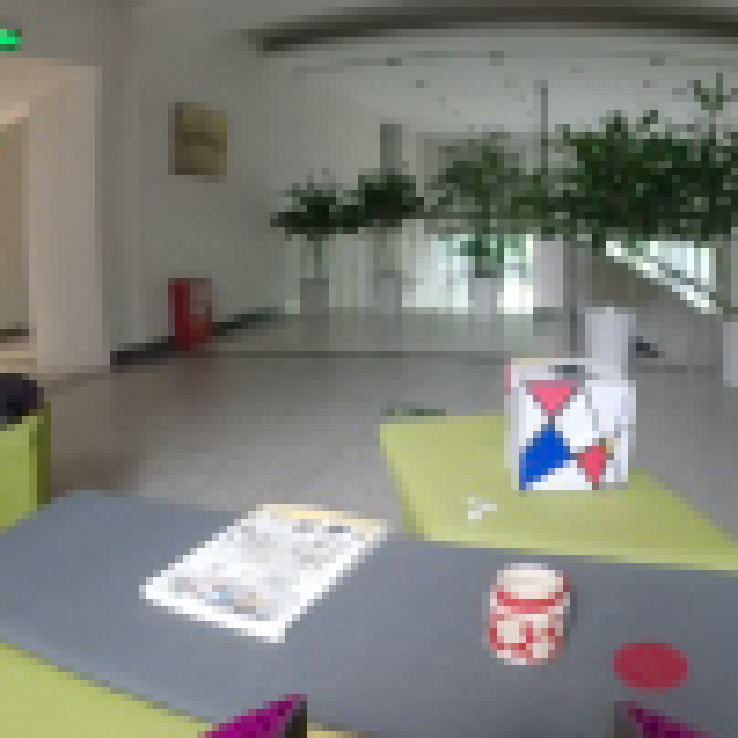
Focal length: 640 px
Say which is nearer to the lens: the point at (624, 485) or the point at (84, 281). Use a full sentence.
Checking the point at (624, 485) against the point at (84, 281), the one with less depth is the point at (624, 485).
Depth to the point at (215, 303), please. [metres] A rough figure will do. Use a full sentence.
The distance between the lens and the point at (215, 303) is 6.0 meters.
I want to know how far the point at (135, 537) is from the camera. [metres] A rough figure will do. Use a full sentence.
The camera sees the point at (135, 537) at a depth of 1.0 meters.
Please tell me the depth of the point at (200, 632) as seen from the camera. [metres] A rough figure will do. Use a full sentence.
The point at (200, 632) sits 0.8 meters from the camera.
